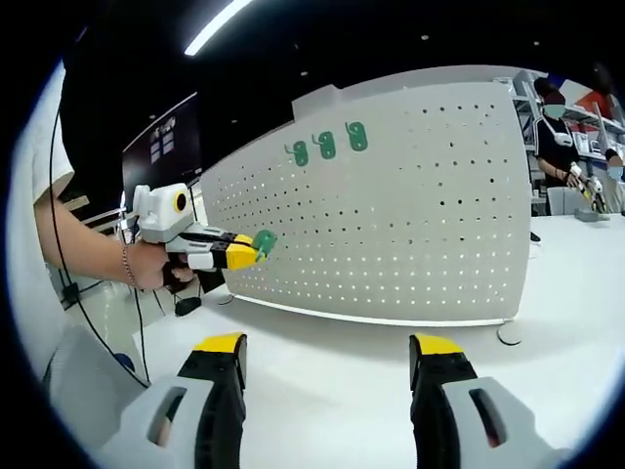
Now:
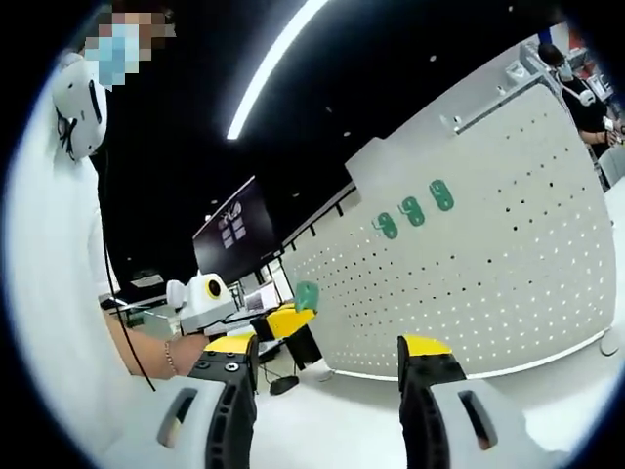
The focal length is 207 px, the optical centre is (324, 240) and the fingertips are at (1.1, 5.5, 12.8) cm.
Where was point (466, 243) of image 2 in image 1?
[376, 194]
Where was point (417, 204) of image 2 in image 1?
[332, 139]
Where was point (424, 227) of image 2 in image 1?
[334, 161]
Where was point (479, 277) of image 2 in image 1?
[392, 234]
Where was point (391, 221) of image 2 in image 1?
[304, 150]
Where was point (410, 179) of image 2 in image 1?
[333, 116]
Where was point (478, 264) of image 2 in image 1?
[391, 219]
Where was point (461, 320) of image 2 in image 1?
[369, 273]
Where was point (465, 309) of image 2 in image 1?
[375, 262]
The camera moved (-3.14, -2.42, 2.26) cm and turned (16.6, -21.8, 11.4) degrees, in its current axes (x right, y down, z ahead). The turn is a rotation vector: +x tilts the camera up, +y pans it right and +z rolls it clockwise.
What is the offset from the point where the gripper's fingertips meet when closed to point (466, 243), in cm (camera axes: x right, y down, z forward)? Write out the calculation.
In image 1: (376, 194)
Lens distortion: too large to triangulate
Depth by eye ≈ 23.4 cm
Right of the camera ≈ 19.3 cm
Down from the camera ≈ 0.5 cm
From the fingertips = (right, down, depth) − fingertips = (19.3, 0.5, 23.4) − (1.1, 5.5, 12.8) = (18.2, -5.0, 10.6) cm
Between the fingers? no
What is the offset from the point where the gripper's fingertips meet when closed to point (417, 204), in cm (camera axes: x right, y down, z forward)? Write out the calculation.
In image 1: (332, 139)
Lens distortion: too large to triangulate
Depth by eye ≈ 28.0 cm
Right of the camera ≈ 13.6 cm
Down from the camera ≈ -5.2 cm
From the fingertips = (right, down, depth) − fingertips = (13.6, -5.2, 28.0) − (1.1, 5.5, 12.8) = (12.5, -10.7, 15.2) cm
Between the fingers? no
